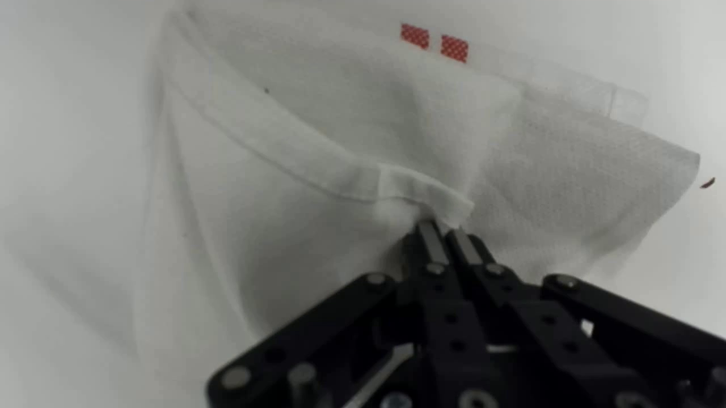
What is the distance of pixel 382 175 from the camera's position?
15.7cm

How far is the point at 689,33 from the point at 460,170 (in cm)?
11.1

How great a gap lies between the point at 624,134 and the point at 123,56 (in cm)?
18.5

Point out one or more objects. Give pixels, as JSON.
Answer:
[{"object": "small brown crumb", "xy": [708, 183]}]

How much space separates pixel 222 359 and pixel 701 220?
0.23 meters

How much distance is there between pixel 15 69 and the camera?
14.1 cm

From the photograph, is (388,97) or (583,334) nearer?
(583,334)

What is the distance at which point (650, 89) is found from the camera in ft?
0.57

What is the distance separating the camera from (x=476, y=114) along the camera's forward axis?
15.5 centimetres

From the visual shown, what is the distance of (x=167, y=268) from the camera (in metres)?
0.17

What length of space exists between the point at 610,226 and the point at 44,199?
0.715ft

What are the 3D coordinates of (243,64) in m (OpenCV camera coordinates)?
(-0.044, -0.051, 0.149)

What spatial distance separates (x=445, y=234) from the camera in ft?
0.56

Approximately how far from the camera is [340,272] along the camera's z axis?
16.8 cm

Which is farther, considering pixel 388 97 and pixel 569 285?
pixel 388 97

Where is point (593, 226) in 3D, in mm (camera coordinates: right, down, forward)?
(91, 8, 166)

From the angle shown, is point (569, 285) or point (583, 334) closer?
point (583, 334)

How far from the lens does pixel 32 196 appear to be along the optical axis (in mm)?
154
